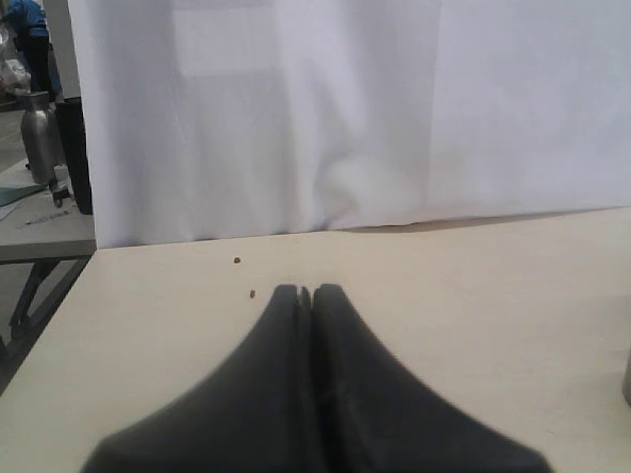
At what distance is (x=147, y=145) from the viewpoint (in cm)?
56.6

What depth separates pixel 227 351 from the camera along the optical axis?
1.420 feet

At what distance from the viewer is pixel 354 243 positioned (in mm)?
607

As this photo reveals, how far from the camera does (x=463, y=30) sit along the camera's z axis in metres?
0.56

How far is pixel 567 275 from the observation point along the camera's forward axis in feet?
1.76

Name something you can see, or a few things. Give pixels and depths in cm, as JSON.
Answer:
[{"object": "side table", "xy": [19, 220], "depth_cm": 71.2}]

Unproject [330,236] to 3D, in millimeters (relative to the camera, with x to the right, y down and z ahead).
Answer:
(18, 0, 629)

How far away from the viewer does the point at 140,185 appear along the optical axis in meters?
0.58

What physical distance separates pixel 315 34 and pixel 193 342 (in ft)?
1.08

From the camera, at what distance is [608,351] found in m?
0.42

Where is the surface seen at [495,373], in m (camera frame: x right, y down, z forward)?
(0.135, 0.103, 0.403)

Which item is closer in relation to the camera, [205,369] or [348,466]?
[348,466]

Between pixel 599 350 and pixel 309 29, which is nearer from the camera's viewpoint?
pixel 599 350

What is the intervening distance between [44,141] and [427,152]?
0.58 meters

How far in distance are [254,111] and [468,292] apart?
0.953 ft

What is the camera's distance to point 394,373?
0.266 feet

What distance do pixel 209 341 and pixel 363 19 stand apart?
0.36 m

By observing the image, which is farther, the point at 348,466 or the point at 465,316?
the point at 465,316
